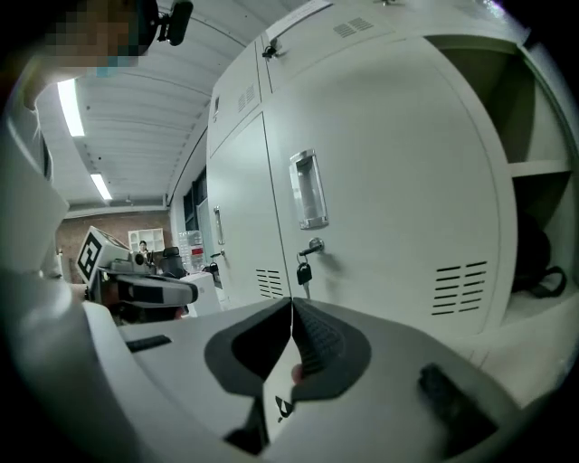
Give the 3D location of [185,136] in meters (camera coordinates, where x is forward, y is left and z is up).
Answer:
(1.707, 1.757, 1.592)

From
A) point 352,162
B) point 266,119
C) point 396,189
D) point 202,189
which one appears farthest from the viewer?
point 202,189

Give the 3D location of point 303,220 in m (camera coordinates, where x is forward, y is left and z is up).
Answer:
(0.188, -0.019, 0.014)

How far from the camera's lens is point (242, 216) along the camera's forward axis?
0.286 m

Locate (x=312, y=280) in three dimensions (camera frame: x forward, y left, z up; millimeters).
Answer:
(191, -33, -74)

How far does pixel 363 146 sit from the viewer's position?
13.4 centimetres

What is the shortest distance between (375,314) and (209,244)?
2.856 metres

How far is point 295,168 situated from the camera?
0.622 ft

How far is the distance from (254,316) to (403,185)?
6.96 inches

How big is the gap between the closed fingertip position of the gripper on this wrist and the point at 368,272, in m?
0.107

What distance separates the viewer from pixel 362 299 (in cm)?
15.1

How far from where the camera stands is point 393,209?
0.406ft

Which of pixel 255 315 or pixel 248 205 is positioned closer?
pixel 255 315

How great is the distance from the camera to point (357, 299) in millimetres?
154

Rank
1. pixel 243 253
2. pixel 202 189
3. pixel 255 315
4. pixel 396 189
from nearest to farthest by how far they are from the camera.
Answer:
pixel 255 315
pixel 396 189
pixel 243 253
pixel 202 189

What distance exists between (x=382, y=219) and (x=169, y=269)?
3136 millimetres

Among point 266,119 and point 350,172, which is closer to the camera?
point 350,172

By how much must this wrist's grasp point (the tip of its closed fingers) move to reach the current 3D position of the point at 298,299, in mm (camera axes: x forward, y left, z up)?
(1, -15, -6)

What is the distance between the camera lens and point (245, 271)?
30.1 centimetres

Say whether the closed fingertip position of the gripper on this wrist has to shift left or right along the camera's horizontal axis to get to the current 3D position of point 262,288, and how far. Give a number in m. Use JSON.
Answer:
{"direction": "left", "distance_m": 0.049}

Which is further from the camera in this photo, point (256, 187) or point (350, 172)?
point (256, 187)

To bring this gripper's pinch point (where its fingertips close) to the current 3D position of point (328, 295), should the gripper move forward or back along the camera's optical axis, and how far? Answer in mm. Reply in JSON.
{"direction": "forward", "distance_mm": 71}

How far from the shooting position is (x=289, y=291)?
22.6 centimetres

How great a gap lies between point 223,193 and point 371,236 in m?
0.349

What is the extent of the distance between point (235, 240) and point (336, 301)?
0.825ft

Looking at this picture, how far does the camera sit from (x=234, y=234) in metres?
0.313

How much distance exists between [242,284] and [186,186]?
379.6 cm
